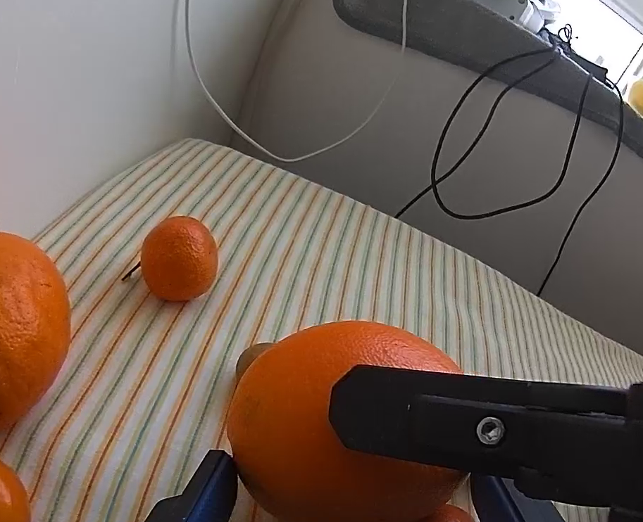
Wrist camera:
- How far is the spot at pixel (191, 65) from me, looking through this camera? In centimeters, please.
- 28.3 centimeters
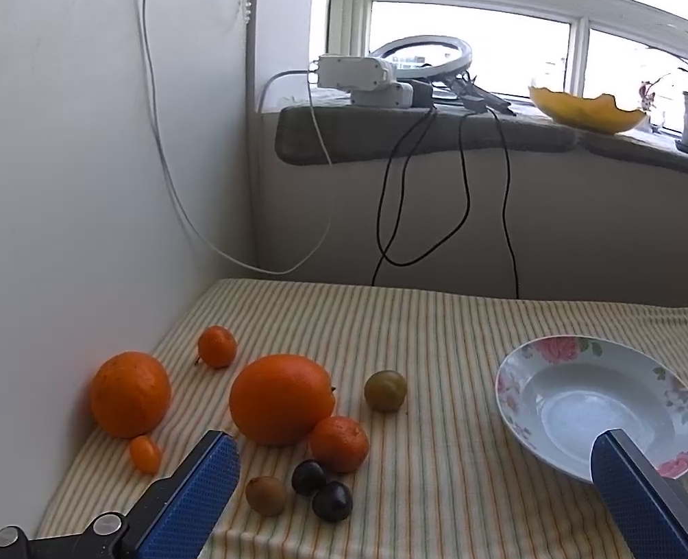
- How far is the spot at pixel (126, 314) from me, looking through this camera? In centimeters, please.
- 35.8 centimeters
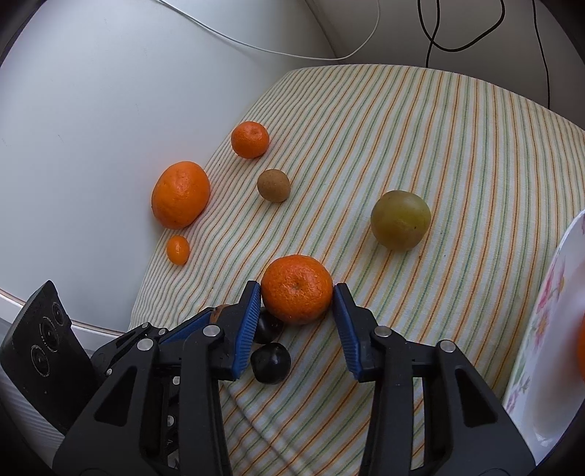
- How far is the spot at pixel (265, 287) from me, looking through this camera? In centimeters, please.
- 11.1 centimeters
